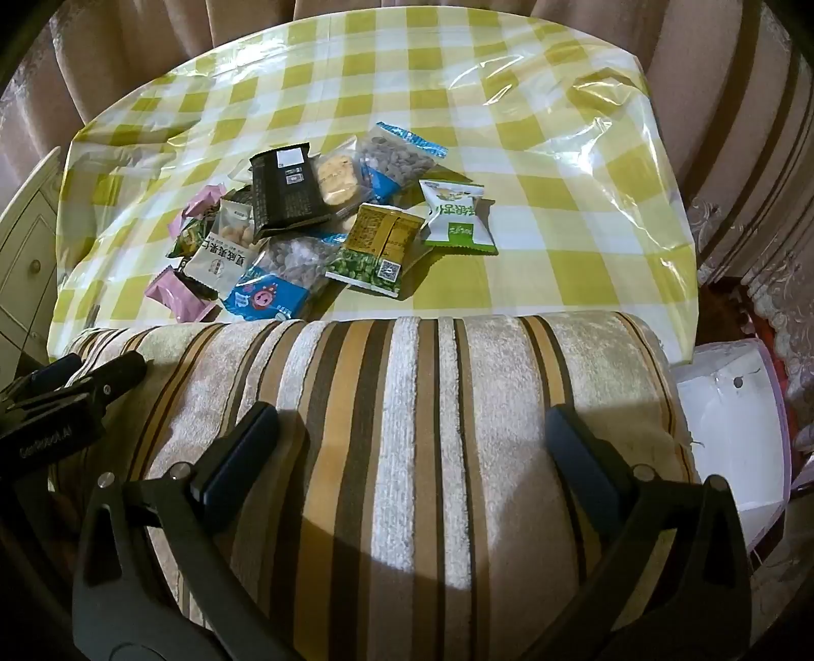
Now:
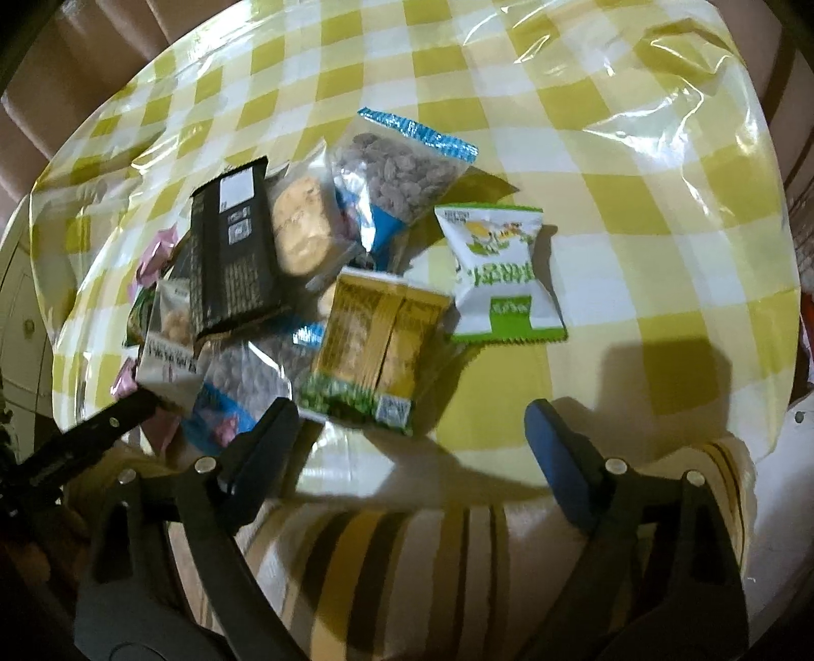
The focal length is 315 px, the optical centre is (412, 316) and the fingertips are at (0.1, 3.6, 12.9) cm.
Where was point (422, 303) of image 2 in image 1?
[409, 220]
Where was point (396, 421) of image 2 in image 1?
[390, 277]
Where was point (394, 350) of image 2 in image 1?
[392, 237]
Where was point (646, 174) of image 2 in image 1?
[566, 177]
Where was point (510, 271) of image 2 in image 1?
[460, 209]
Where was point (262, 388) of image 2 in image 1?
[300, 264]
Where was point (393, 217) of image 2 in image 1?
[393, 182]
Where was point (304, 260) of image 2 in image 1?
[339, 196]
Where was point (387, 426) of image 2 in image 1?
[384, 281]
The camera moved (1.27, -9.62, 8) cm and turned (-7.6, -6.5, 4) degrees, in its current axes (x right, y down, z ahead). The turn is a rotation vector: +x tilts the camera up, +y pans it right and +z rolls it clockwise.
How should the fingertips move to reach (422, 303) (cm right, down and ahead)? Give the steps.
Same point in image 1: (409, 220)
Lens distortion: small
Corrected for the turn = (409, 220) rotated by (7.6, 6.5, -4) degrees = (437, 171)
Disparity in y = 171 - 303 = -132 px
Pixels from centre = 171 - 316 = -145 px
Depth = (focal length * move down - pixels from centre * move ahead) / disparity = (315 * (-9.62) - (-145) * 8) / (-132) = (-3030.3 - (-1160)) / (-132) = -1870.3 / (-132) = 14.2 cm
Right of the camera = (x - centre x) * depth / focal length = (422 - 412) * 14.2 / 315 = 0.5 cm
Down from the camera = (y - centre y) * depth / focal length = (303 - 316) * 14.2 / 315 = -0.6 cm
Offset = (right, down, depth) - fingertips = (0.5, -0.6, 14.2) - (0.1, 3.6, 12.9) = (0.4, -4.2, 1.3) cm
Between the fingers? no
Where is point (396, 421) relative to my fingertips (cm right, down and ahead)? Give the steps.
Same point in image 1: (390, 277)
Lens distortion: small
Corrected for the turn = (390, 277) rotated by (7.6, 6.5, -4) degrees = (421, 234)
Disparity in y = 234 - 421 = -187 px
Pixels from centre = 234 - 316 = -82 px
Depth = (focal length * move down - pixels from centre * move ahead) / disparity = (315 * (-9.62) - (-82) * 8) / (-187) = (-3030.3 - (-656)) / (-187) = -2374.3 / (-187) = 12.7 cm
Right of the camera: about -0.7 cm
Down from the camera: about 4.4 cm
Offset = (right, down, depth) - fingertips = (-0.7, 4.4, 12.7) - (0.1, 3.6, 12.9) = (-0.8, 0.8, -0.2) cm
Between the fingers? yes
